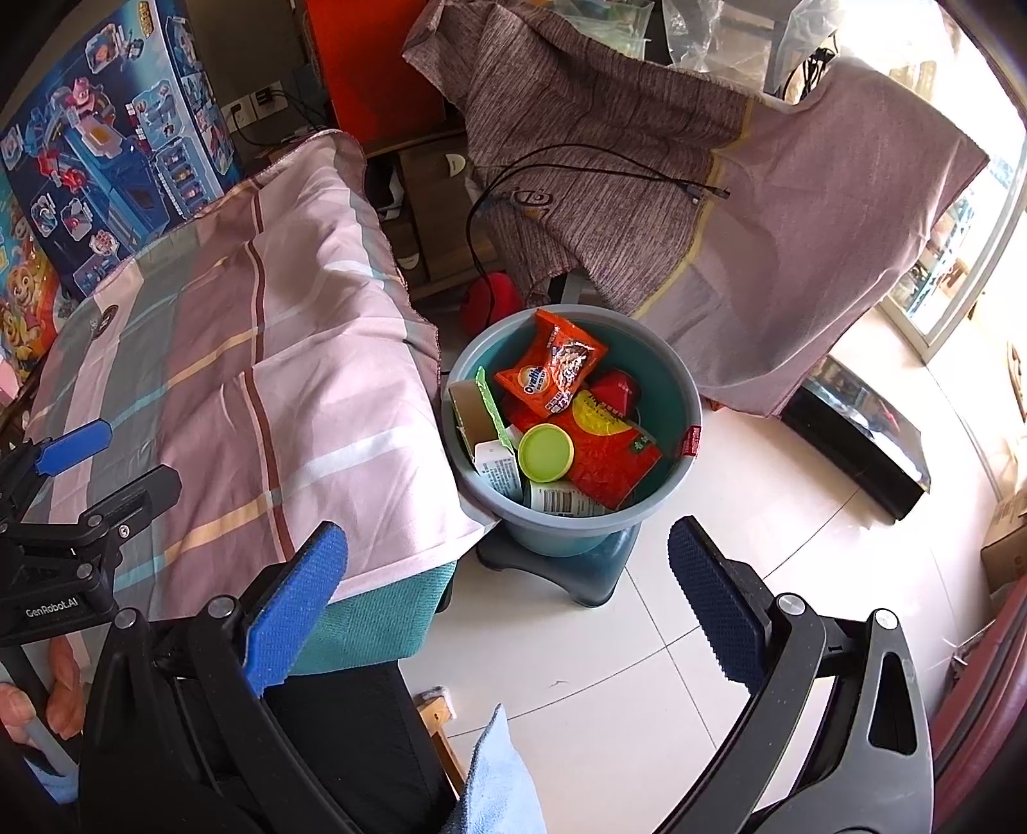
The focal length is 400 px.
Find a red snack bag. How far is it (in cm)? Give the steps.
Pixel: (561, 354)
Opposite edges: (522, 402), (575, 325)
Size in pixels = √((575 − 522)² + (402 − 325)²) = 93 px
True size ≈ 9.5 cm
Depth = focal length × true size ÷ size in pixels = 400 × 9.5 ÷ 93 = 40.9 cm
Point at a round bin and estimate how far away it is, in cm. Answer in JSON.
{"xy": [668, 407], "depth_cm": 37.3}
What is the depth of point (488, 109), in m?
0.447
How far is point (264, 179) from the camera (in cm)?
46.5
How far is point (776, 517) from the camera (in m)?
0.675
